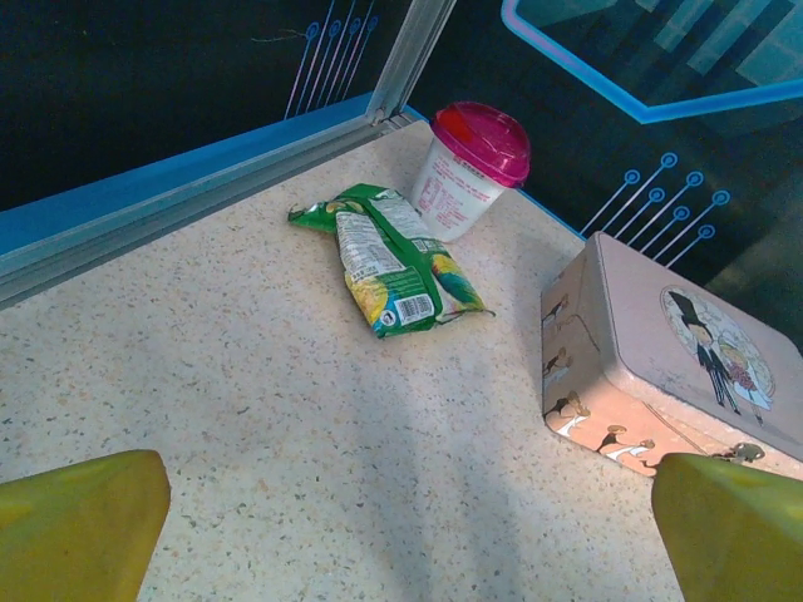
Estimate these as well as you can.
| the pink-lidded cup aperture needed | 8.2 centimetres |
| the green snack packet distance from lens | 36.4 centimetres |
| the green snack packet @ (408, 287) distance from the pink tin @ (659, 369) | 18.8 centimetres |
